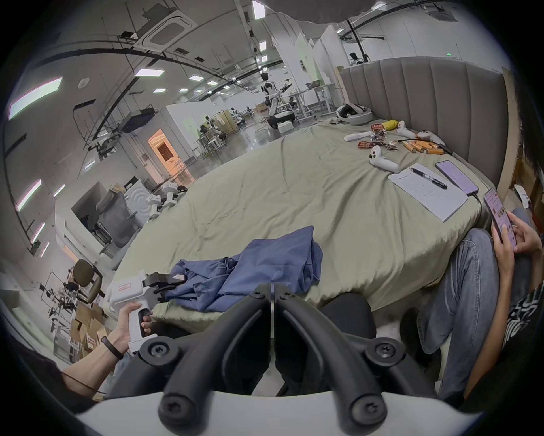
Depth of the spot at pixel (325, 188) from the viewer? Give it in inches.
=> 18.0 inches.
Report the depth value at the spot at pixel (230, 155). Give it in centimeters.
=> It's 384.7 centimeters away.
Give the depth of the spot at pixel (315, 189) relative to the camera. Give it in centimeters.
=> Estimated at 47.7 centimeters.
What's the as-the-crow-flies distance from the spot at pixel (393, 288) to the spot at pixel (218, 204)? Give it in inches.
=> About 26.6 inches apart.
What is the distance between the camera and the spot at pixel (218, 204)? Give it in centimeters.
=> The spot at pixel (218, 204) sits about 67.8 centimeters away.
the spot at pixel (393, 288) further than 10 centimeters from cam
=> yes
